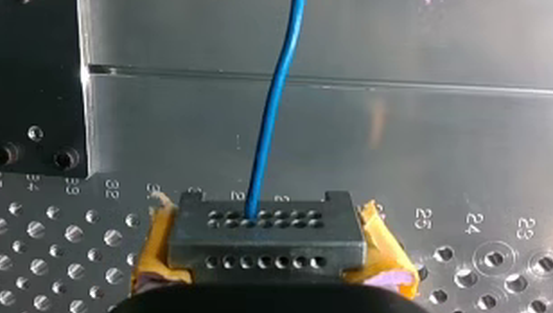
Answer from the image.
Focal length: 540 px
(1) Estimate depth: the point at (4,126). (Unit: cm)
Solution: ~24.5 cm
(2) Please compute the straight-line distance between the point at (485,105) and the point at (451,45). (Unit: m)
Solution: ~0.027 m
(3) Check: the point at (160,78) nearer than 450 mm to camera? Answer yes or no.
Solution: yes
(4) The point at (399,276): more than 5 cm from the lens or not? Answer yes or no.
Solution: yes
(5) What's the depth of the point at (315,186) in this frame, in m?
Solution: ~0.234 m
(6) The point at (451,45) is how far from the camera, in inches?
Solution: ~8.3 in
